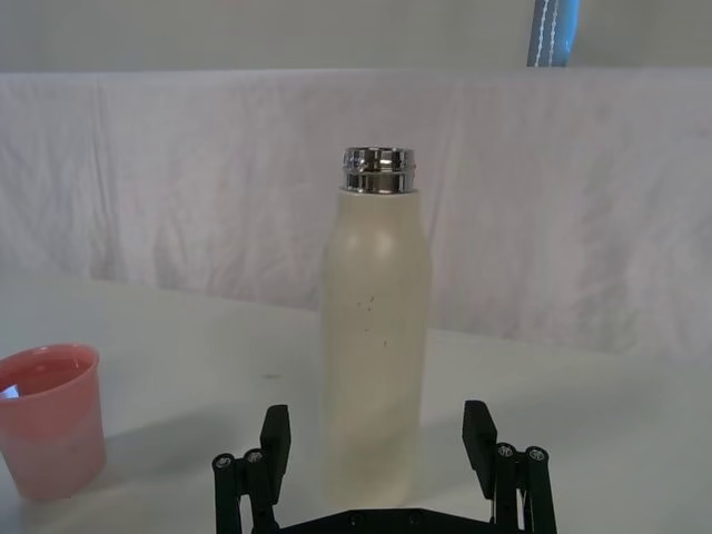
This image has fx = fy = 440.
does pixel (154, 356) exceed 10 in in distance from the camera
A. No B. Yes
B
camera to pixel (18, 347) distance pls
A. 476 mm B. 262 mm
A
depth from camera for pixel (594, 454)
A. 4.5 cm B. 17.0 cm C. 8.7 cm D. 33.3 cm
D
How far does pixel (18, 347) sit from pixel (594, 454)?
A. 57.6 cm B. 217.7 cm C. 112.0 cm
A
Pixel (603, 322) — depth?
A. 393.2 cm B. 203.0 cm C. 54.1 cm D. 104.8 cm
C
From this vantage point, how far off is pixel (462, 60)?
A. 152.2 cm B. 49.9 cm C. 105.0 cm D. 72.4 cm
D
